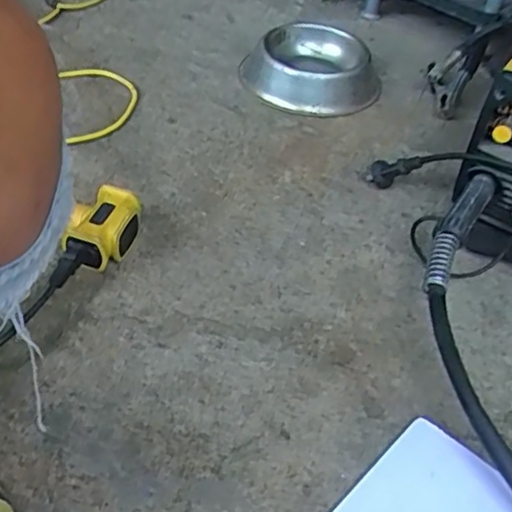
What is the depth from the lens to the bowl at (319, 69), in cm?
91.8
